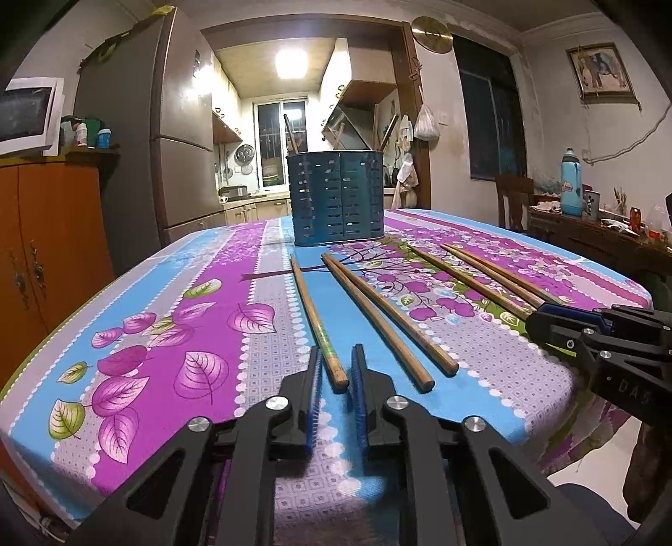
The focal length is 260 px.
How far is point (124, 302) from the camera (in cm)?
22.9
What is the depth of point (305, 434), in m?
0.063
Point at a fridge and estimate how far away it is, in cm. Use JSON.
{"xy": [155, 143], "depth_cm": 65.4}
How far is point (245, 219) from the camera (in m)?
2.302
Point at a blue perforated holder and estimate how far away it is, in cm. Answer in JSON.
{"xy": [334, 188], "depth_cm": 35.6}
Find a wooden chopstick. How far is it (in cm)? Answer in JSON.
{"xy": [337, 374], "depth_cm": 11.7}
